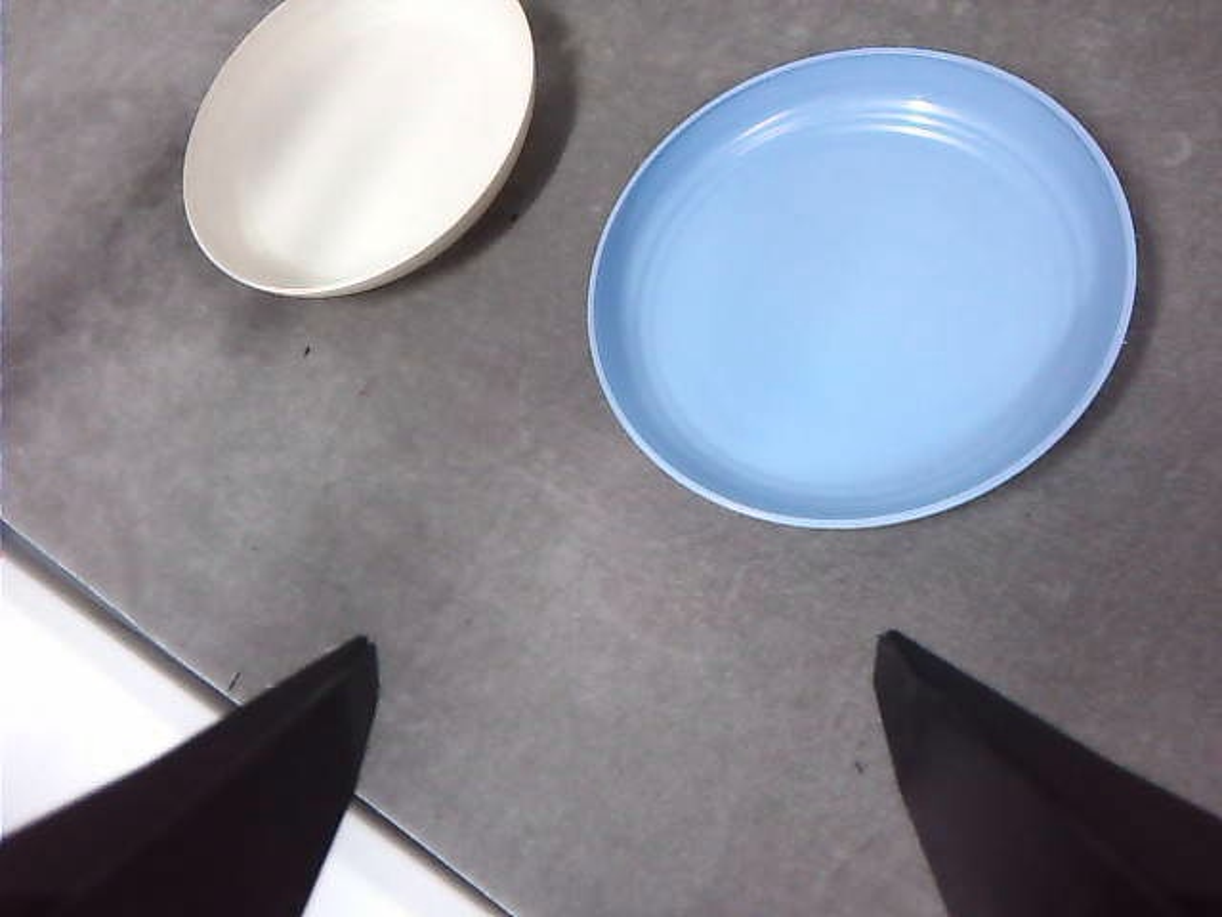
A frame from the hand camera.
Prompt: Which has the lower depth value, the blue plate at (865, 285) or the white plate at (361, 144)? Reply in plain English.
Response: The blue plate is closer.

Prompt: how wide would u say the blue plate at (865, 285) is
Measure in cm. Reply in plain English.
Response: The blue plate at (865, 285): about 20.0 cm.

